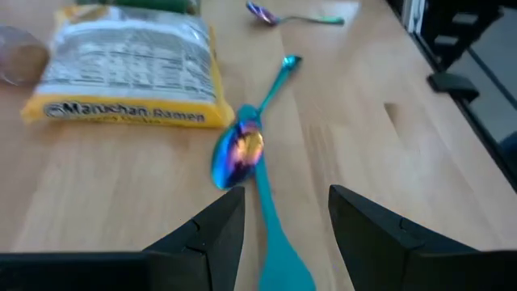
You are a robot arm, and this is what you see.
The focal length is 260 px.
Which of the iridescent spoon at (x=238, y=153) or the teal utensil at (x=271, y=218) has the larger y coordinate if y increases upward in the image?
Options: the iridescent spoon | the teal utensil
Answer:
the iridescent spoon
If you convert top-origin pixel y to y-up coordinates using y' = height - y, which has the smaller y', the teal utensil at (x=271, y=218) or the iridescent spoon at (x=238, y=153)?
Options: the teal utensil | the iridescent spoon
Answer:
the teal utensil
